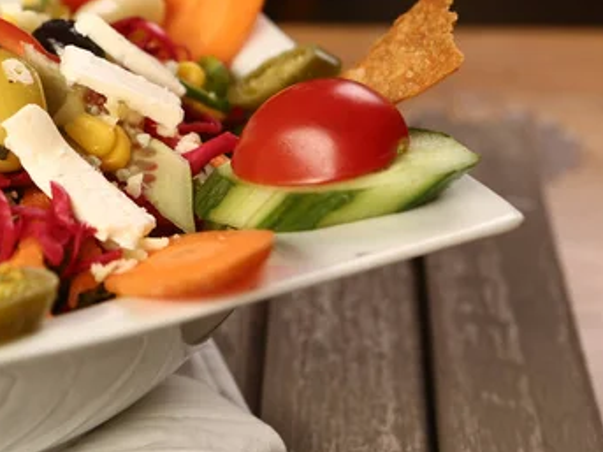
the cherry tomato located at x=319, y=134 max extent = 1.3 inches
